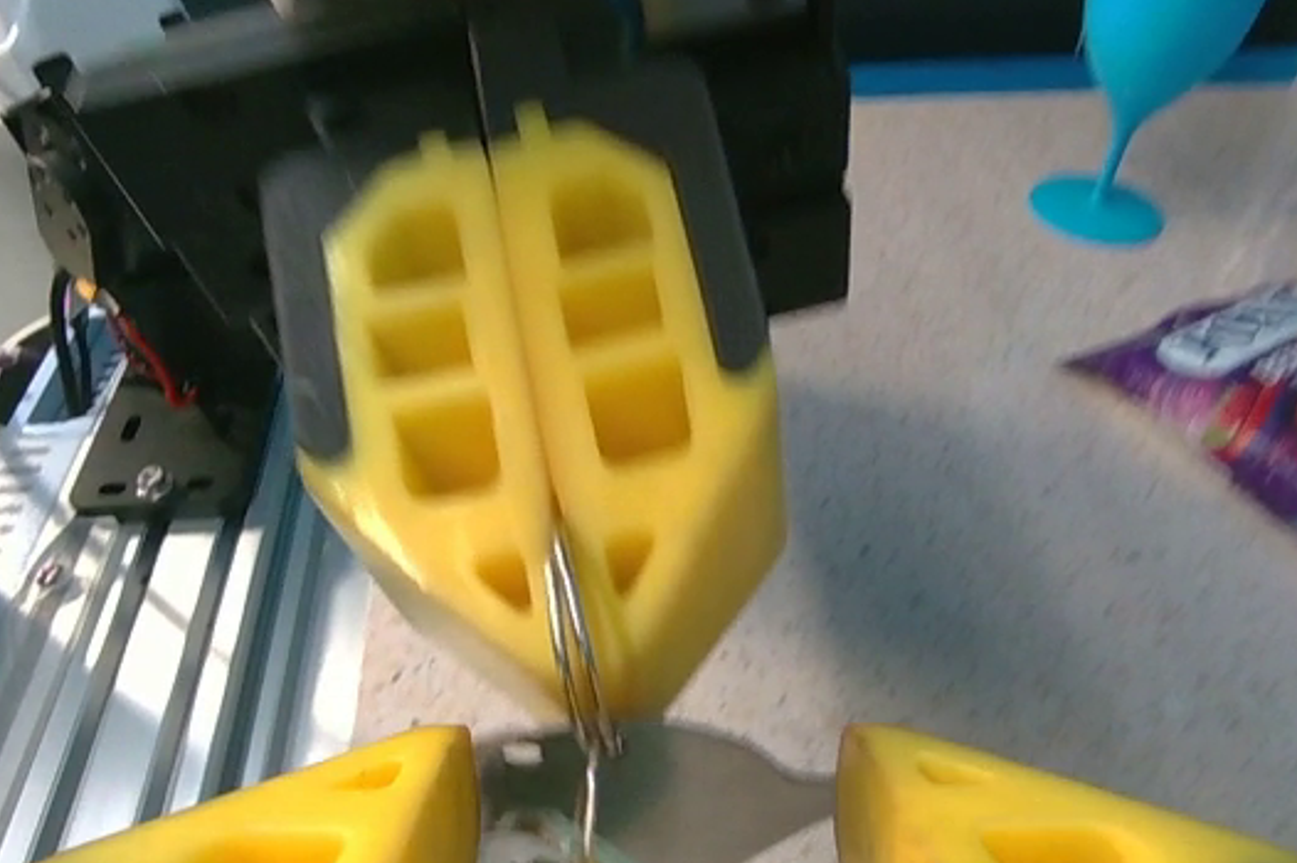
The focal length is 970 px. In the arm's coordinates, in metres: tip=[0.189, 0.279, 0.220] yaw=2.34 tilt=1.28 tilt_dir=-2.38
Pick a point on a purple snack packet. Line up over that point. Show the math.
Purple snack packet: pixel (1276, 383)
Going straight down, the gripper lands: below the image
Offset right in the image ≈ 0.268 m
Offset up in the image ≈ 0.260 m
Image right, in the arm's axes = (cos(yaw), sin(yaw)) = (cos(2.34), sin(2.34)) = (-0.696, 0.718)
Image up, in the arm's axes = (-sin(yaw), cos(yaw)) = (-0.718, -0.696)
Move = offset right * image right + offset up * image up = 0.268 * (-0.696, 0.718) + 0.260 * (-0.718, -0.696) = (-0.373, 0.011) m
New position = tip + move = (0.189, 0.279) + (-0.373, 0.011) = (-0.184, 0.290) m
Length of the move = sqrt((-0.373)^2 + 0.011^2) = 0.373 m
Already lined up (within 0.02 m)? 0.373 >= 0.02, so no
